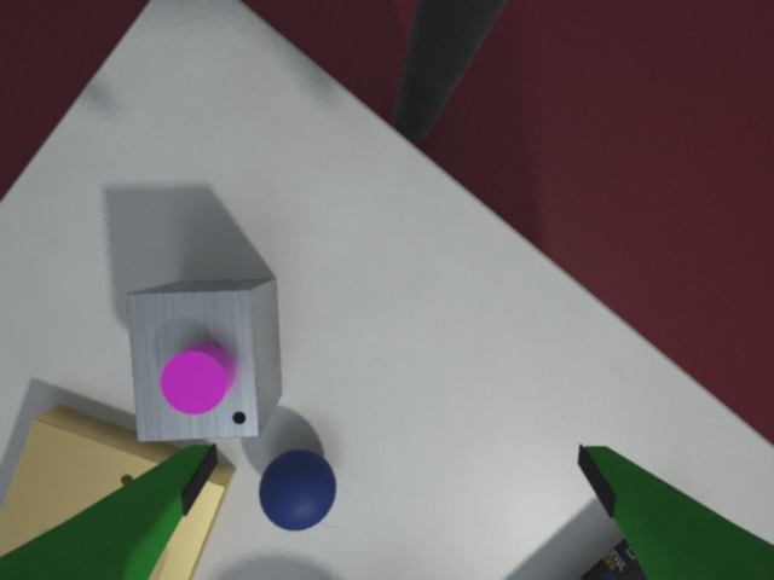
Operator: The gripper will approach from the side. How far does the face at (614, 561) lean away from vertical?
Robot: 0 deg
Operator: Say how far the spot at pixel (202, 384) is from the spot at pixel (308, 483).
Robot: 8cm
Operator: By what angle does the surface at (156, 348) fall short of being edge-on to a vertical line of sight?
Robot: 90 deg
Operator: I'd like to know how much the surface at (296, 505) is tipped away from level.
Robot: 7 deg
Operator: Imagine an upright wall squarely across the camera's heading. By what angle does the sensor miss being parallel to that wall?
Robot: 84 deg
